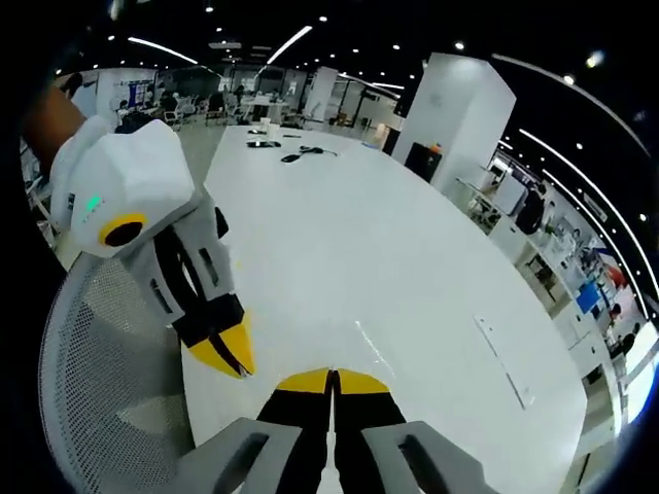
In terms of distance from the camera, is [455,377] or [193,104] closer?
[455,377]

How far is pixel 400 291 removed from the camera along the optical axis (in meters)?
0.435

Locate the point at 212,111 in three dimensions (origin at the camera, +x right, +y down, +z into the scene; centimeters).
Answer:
(-323.1, -421.3, 417.3)

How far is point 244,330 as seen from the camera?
146 millimetres

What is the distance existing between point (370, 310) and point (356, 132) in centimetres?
692.5

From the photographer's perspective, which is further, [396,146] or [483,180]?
[396,146]

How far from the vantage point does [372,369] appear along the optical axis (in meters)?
0.295

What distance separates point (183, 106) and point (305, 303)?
701.2 cm

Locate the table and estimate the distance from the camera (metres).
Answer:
(412, 247), 0.578 metres

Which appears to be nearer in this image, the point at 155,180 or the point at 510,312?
the point at 155,180

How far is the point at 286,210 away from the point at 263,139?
29.92 inches

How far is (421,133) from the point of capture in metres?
2.503

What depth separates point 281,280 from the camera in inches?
14.60

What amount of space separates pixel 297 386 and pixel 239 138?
1.229m

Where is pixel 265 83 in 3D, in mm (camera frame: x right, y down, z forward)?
(-1934, -5364, 4515)

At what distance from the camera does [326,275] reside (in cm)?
41.0

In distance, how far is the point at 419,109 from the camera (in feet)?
7.922

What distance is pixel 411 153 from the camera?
2493 millimetres
